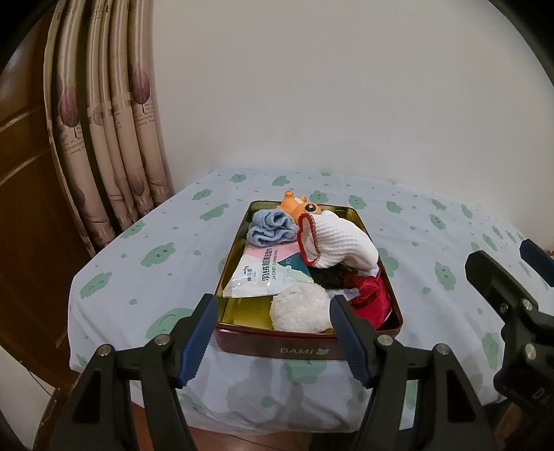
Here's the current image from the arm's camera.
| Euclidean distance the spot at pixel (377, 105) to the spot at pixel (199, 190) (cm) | 54.7 |
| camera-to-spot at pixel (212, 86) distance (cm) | 53.5 |
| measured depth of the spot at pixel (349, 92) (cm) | 45.1 |
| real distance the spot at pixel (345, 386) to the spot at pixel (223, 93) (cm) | 74.8 |
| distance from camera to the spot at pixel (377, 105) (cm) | 44.7 |
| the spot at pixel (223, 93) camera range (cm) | 54.6 |
